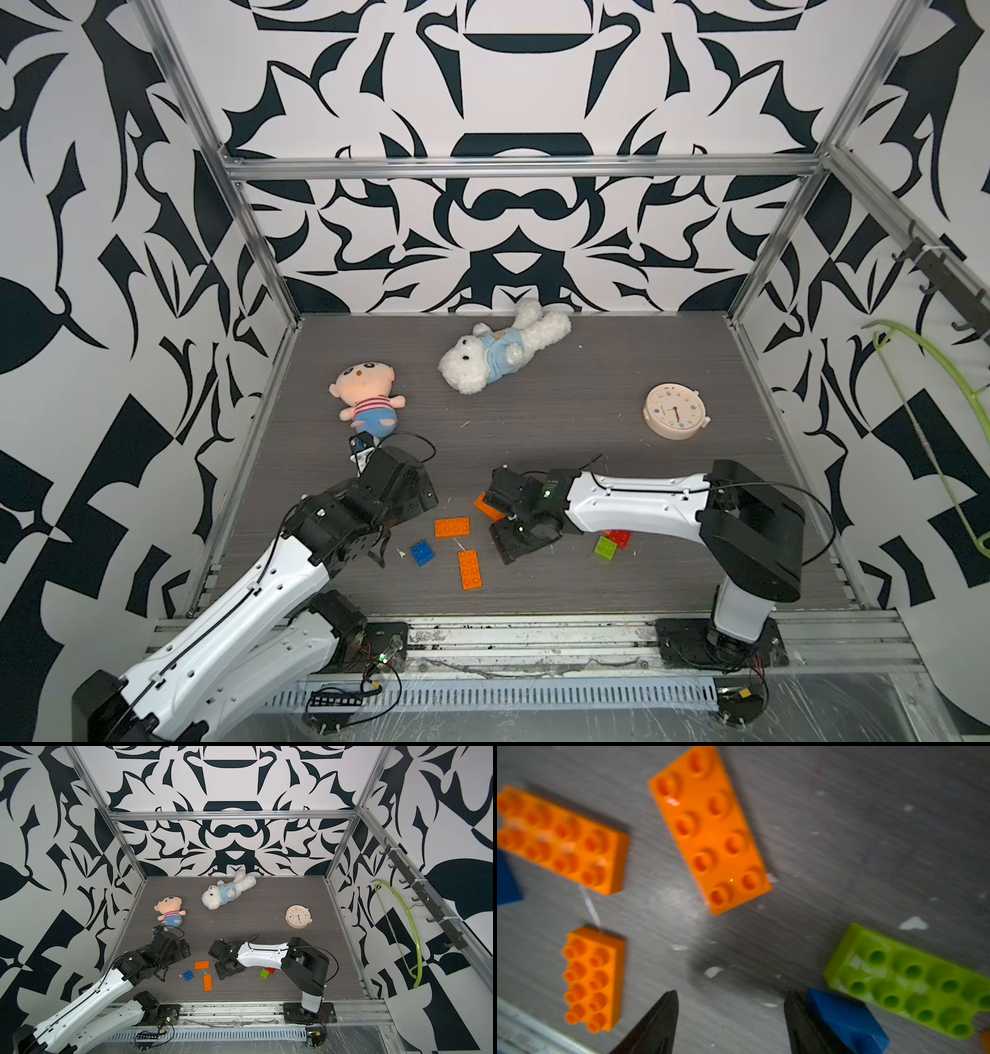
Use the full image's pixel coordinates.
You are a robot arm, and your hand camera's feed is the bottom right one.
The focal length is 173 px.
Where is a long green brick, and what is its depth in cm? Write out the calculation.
Position in the image: (908, 980)
Edges: (897, 1015), (922, 951)
Size in the image = √((922 − 897)² + (1015 − 951)²) = 69 px
Real size ≈ 3.1 cm
Depth = focal length × real size ÷ size in the image = 173 × 3.1 ÷ 69 = 7.8 cm
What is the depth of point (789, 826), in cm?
7.8
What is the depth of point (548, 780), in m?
0.090
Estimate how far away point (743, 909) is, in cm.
9.1
